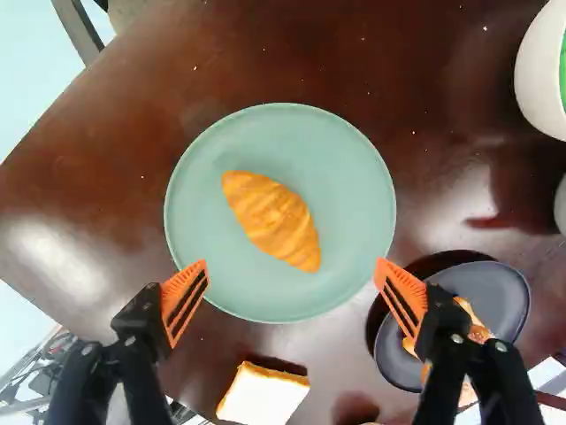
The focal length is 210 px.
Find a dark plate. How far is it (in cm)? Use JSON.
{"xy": [521, 297], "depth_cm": 31.5}
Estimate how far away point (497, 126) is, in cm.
24.0
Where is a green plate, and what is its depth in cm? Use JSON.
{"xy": [344, 177], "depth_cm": 23.6}
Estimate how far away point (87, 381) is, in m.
0.086
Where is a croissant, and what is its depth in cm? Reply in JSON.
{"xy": [272, 220], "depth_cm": 20.4}
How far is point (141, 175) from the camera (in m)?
0.223
